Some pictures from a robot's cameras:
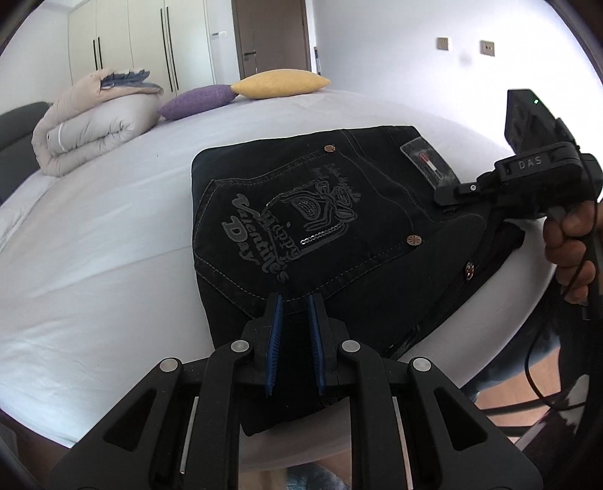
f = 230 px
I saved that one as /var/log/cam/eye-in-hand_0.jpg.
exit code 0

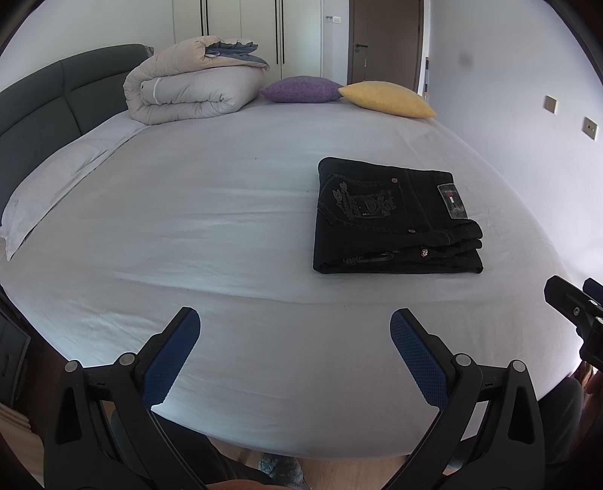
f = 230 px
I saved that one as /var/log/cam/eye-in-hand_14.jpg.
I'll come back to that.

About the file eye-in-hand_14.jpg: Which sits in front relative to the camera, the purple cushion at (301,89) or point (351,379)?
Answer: point (351,379)
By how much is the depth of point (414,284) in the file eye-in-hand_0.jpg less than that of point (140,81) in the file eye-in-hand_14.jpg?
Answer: 24.4 in
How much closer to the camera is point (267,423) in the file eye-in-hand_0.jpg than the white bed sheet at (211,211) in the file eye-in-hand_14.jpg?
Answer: 10.5 in
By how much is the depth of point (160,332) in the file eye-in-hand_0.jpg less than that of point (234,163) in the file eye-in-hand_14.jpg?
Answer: 13.4 in
